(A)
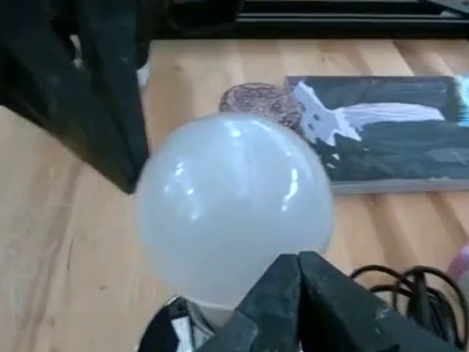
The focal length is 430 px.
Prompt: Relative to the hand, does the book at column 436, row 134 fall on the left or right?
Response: Right.

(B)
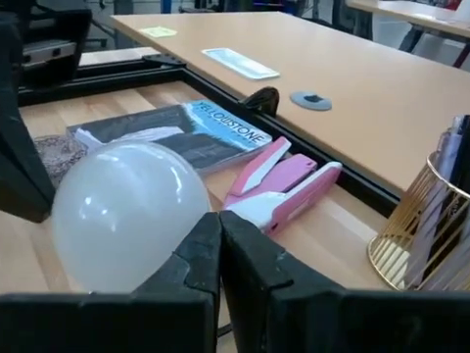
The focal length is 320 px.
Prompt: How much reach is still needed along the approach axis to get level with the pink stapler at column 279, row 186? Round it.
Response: Approx. 18 centimetres.

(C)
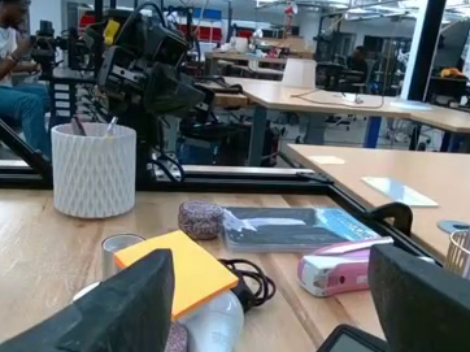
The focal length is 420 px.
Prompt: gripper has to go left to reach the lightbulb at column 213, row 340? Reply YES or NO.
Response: YES.

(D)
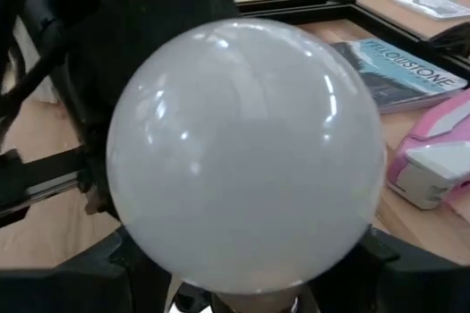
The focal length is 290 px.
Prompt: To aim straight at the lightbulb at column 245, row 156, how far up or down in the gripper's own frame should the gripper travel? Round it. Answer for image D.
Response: Up by 4 centimetres.

